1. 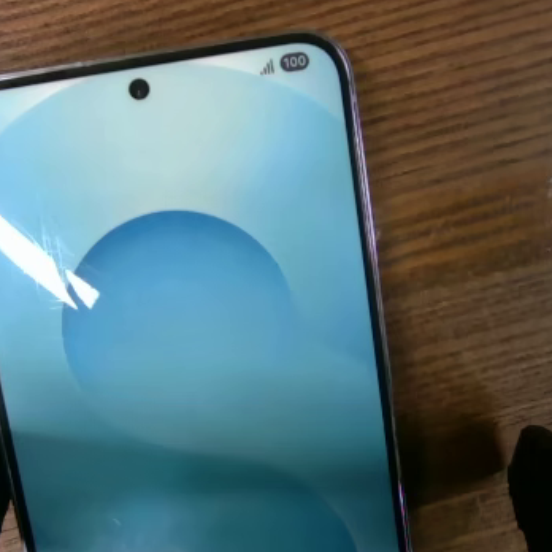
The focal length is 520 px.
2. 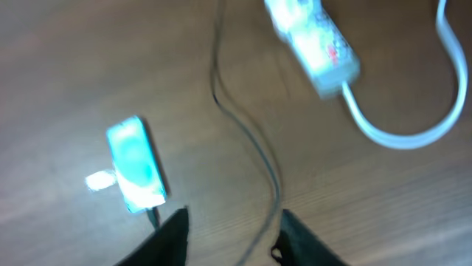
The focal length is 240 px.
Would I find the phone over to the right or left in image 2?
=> Left
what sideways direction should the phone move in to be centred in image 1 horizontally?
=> Right
